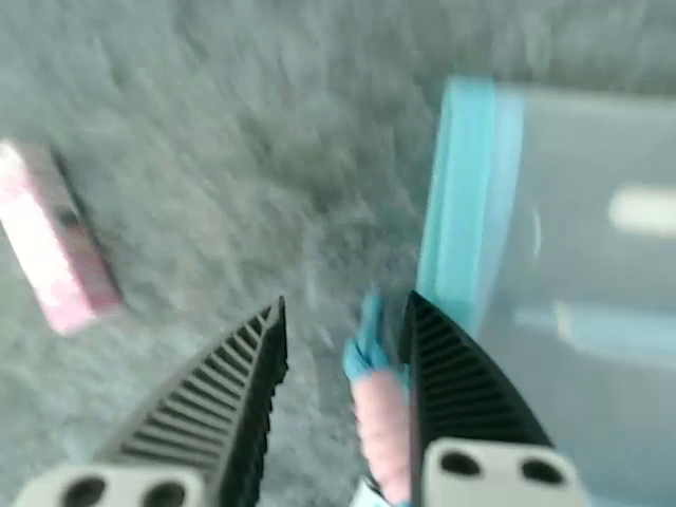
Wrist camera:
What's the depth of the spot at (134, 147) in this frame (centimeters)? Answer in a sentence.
I'd estimate 15.4 cm.
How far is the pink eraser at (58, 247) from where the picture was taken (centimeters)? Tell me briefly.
Estimated at 15.7 cm.
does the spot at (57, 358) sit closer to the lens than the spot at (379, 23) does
no
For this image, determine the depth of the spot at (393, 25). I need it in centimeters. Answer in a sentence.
It's about 13.5 cm away.
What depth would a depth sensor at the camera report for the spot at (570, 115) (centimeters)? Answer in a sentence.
It's roughly 13.4 cm from the lens.
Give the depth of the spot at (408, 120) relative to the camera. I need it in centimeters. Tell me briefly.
13.8 cm.
